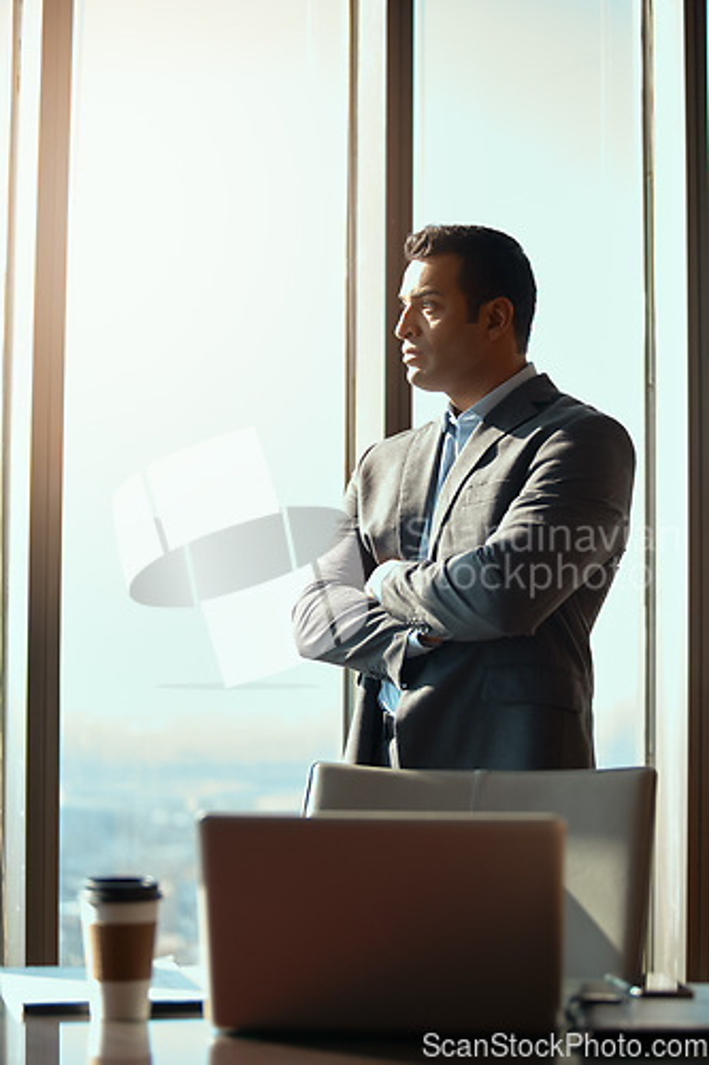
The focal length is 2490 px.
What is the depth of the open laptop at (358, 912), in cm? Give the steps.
Edges: (202, 926), (563, 926)
Real size: about 35.9 cm
Size in pixels = 563 - 202 = 361 px
Depth = focal length * real size / size in pixels = 2490 * 35.9 / 361 = 247.6 cm
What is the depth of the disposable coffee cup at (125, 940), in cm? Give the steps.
Edges: (121, 876), (121, 1023)
Real size: about 15.8 cm
Size in pixels = 1023 - 876 = 147 px
Depth = focal length * real size / size in pixels = 2490 * 15.8 / 147 = 267.6 cm
